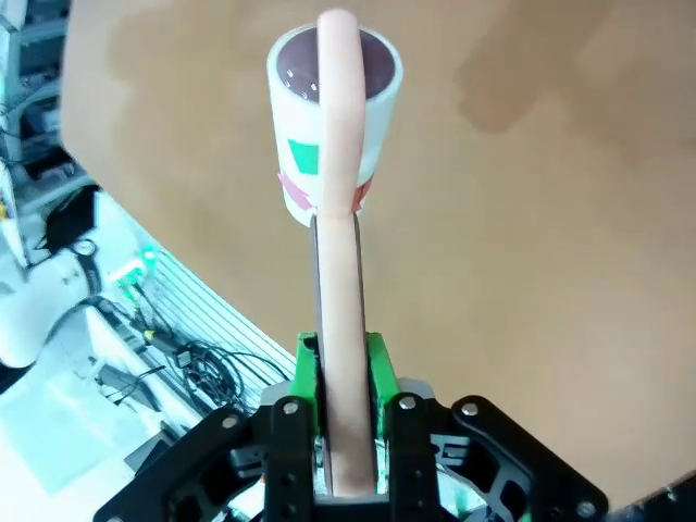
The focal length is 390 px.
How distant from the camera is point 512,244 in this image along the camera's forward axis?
328 millimetres

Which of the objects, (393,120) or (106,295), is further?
(106,295)

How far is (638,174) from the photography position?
24.7 cm

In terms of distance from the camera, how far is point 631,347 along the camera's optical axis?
30.7 centimetres

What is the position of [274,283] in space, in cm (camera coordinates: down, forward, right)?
(1.7, 49.2, -9.3)

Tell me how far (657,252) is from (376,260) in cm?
27.4

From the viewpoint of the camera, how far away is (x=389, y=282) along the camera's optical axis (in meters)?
0.409

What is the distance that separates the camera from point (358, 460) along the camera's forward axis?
0.121 meters

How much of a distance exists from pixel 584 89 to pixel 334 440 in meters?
0.294

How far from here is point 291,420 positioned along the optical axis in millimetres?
102

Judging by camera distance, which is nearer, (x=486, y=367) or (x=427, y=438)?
(x=427, y=438)

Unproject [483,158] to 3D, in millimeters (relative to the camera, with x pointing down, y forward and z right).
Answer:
(-93, 307, 113)

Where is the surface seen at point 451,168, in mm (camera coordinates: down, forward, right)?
(-88, 325, 89)

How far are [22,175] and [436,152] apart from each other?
6.781ft

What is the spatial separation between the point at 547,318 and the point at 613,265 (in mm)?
83

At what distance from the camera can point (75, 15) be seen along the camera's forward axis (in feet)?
1.506

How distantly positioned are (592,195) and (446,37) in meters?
0.174

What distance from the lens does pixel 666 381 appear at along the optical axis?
0.980 ft

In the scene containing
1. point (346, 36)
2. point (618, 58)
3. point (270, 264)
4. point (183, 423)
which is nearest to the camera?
point (346, 36)

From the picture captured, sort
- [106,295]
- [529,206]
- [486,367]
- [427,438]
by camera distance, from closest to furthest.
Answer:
1. [427,438]
2. [529,206]
3. [486,367]
4. [106,295]

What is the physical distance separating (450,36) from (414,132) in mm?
90

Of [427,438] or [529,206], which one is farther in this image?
[529,206]

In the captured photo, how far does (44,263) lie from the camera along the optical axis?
613mm
